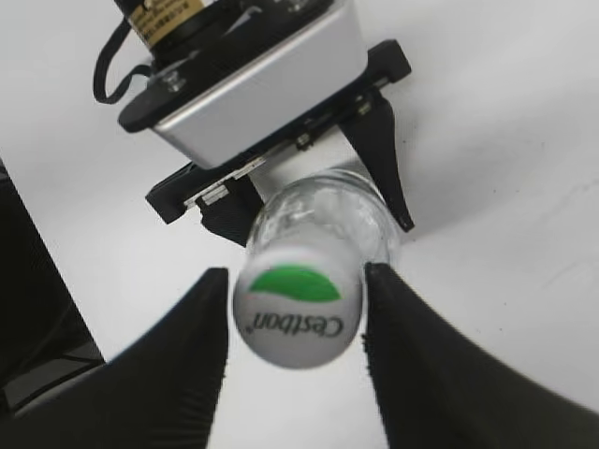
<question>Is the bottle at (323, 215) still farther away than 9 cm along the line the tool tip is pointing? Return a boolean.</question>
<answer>False</answer>
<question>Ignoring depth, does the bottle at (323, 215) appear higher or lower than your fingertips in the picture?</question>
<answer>In the picture, the bottle at (323, 215) appears higher than the fingertips.</answer>
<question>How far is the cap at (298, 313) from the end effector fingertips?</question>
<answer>Estimated at 1.5 cm.</answer>
